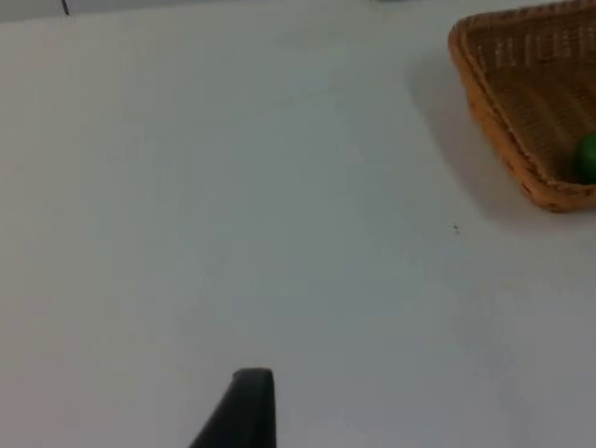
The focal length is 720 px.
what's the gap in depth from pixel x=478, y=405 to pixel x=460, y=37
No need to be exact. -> Roughly 0.11 m
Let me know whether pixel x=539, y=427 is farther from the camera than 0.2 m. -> Yes
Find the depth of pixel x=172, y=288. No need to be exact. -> Roughly 0.52 m
